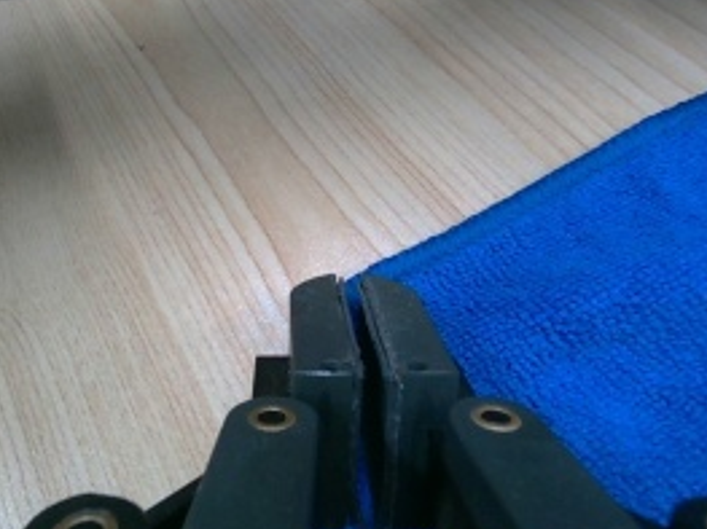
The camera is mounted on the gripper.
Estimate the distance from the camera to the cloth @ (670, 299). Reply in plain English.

It's roughly 0.108 m from the lens.

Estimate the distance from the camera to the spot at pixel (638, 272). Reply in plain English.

It's roughly 0.130 m from the lens.

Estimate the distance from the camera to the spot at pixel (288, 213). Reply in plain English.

It's roughly 0.141 m from the lens.

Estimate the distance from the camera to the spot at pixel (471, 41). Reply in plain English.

It's roughly 0.172 m from the lens.

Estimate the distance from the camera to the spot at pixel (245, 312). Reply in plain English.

It's roughly 0.127 m from the lens.

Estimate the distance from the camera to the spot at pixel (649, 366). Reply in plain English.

It's roughly 0.099 m from the lens.

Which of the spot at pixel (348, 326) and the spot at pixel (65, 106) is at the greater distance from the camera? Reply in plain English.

The more distant is the spot at pixel (65, 106).

